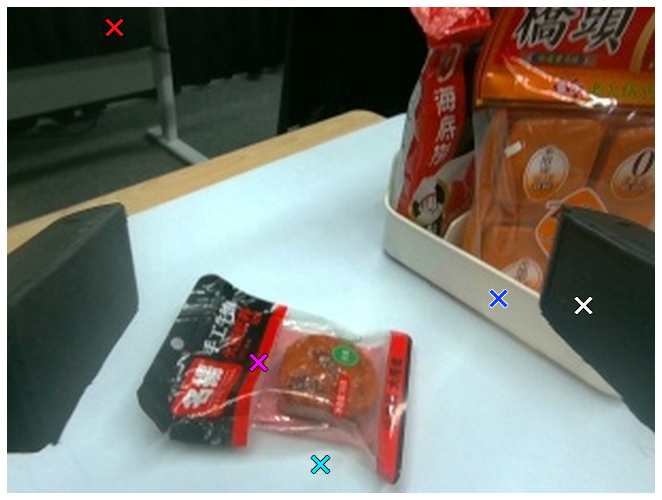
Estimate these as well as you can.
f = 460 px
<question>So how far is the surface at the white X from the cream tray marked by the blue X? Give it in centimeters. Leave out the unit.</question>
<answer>25.9</answer>
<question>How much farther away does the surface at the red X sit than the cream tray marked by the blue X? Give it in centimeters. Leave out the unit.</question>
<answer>150.9</answer>
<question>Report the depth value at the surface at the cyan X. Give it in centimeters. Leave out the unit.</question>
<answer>25.3</answer>
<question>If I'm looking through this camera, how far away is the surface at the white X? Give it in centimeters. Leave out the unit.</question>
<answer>8.5</answer>
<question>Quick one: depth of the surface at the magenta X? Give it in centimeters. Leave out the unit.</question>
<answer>28.3</answer>
